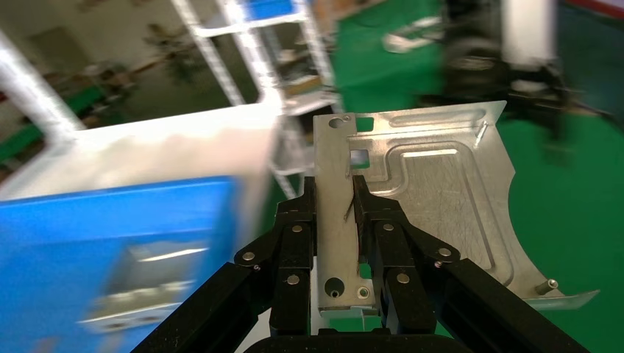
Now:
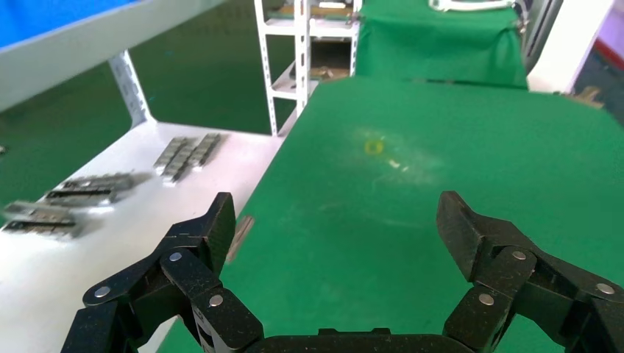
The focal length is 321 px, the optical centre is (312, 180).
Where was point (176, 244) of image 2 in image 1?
on the gripper
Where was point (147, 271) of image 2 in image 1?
on the gripper
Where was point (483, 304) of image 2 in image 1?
on the gripper
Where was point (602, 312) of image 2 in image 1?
on the gripper
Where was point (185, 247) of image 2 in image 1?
on the gripper
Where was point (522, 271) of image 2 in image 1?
on the gripper
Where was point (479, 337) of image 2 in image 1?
on the gripper
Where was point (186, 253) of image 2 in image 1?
on the gripper
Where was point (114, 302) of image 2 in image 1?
on the gripper
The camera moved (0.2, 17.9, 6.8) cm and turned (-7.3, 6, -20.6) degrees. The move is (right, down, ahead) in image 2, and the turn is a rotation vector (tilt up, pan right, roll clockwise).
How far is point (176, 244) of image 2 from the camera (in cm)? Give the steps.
In image 1: it moves with the camera, so can't triangulate
Depth by eye ≈ 11.4 cm
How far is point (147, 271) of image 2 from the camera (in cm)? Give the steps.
In image 1: it moves with the camera, so can't triangulate
Depth by eye ≈ 10.1 cm
